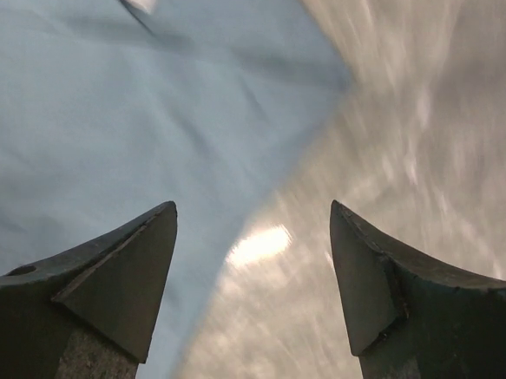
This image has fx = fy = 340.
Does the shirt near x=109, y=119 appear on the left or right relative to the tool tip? Left
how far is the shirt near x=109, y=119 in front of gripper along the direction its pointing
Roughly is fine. Around 0.11 meters
